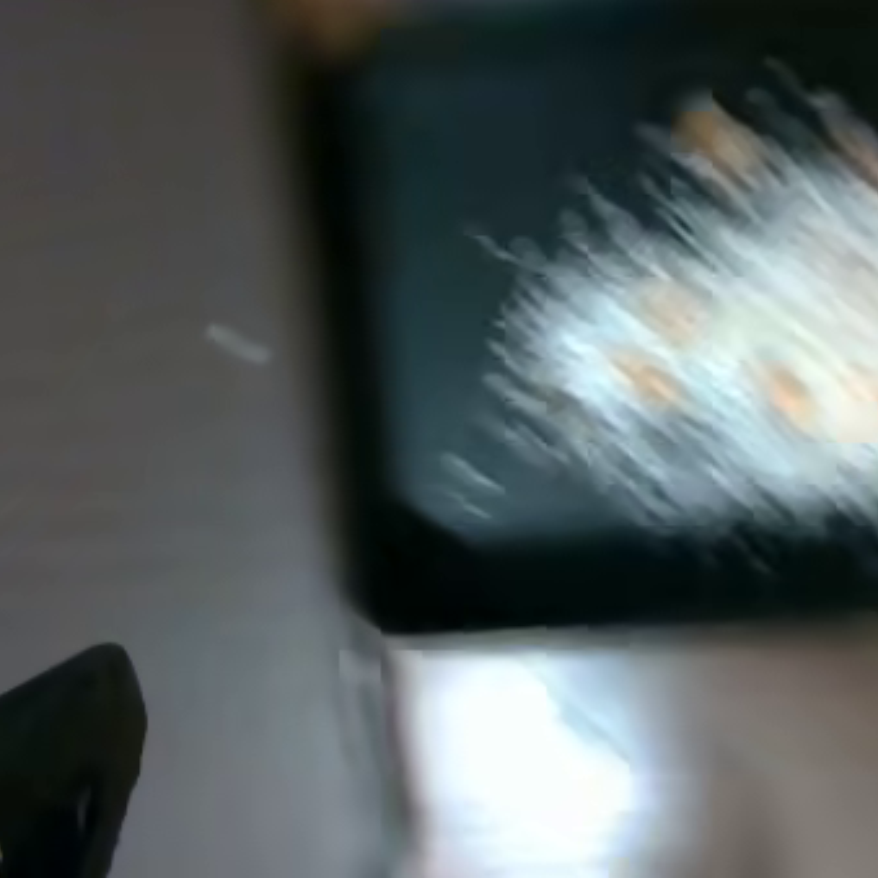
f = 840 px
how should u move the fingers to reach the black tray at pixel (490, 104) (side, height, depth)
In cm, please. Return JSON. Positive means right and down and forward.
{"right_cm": -1.7, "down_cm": -4.7, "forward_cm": 21.8}
